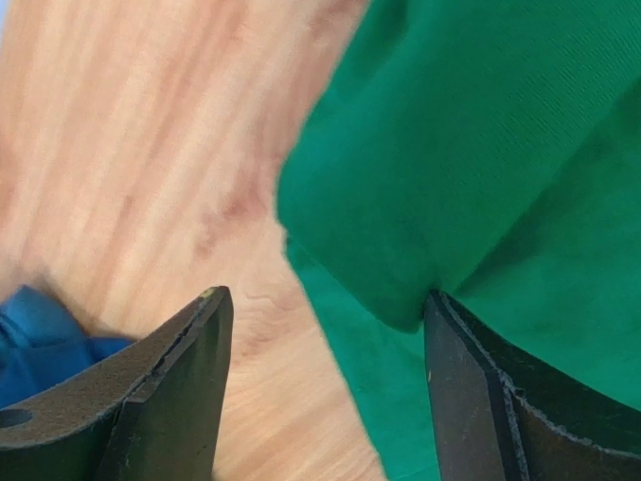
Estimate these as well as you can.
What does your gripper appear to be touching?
Green fabric
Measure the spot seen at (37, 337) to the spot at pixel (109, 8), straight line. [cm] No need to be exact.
about 15 centimetres
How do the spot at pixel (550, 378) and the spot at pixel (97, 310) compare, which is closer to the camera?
the spot at pixel (550, 378)
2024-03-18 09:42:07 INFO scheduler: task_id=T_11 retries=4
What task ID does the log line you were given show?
T_11
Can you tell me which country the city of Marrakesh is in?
Morocco
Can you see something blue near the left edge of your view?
Yes, there is something blue at the left edge.
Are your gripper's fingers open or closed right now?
Open
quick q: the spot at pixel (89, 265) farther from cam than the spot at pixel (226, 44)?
yes
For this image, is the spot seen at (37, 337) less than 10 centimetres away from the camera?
no
